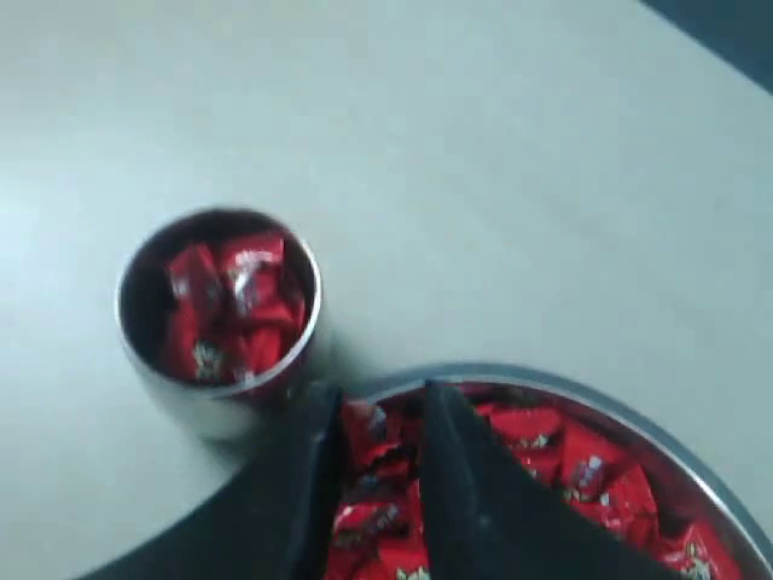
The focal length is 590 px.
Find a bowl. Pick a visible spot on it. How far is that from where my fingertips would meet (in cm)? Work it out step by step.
Where the fingertips would meet: pixel (381, 422), depth: about 12.0 cm
Bowl: pixel (221, 411), depth: about 19.3 cm
Forward = object depth - fingertip depth = 19.3 - 12.0 = 7.3 cm
Right of the fingertips: about -5.2 cm
Down from the fingertips: about 1.6 cm
Straight-line distance = sqrt(forward^2 + right^2 + down^2) = sqrt(7.3^2 + (-5.2)^2 + 1.6^2) = 9.1 cm
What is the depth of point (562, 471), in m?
0.241
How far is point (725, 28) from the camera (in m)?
0.391
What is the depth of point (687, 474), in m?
0.232
